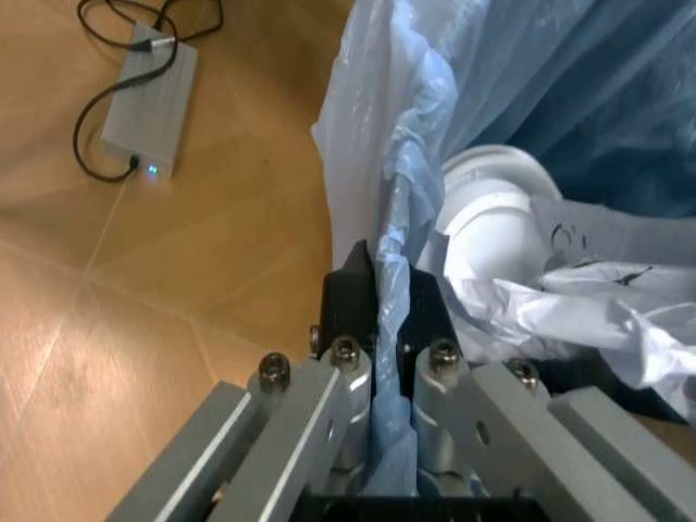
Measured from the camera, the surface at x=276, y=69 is 0.926 meters away.
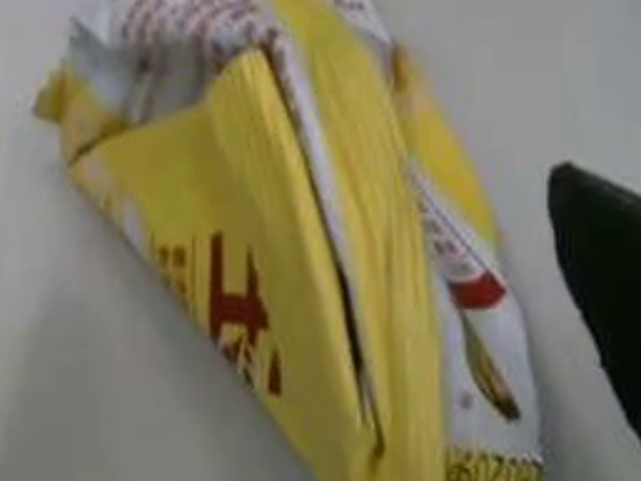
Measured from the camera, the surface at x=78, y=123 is 0.139 meters away.
